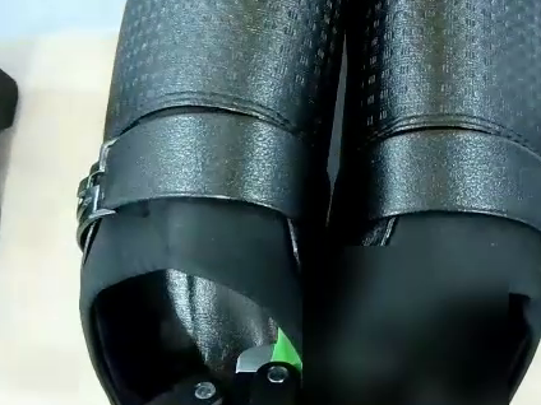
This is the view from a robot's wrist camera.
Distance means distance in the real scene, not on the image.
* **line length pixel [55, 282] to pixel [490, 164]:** 385 millimeters
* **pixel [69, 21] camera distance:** 1374 millimeters
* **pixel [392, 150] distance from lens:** 113 millimeters
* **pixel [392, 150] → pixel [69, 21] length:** 1563 millimeters
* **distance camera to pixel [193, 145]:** 109 millimeters
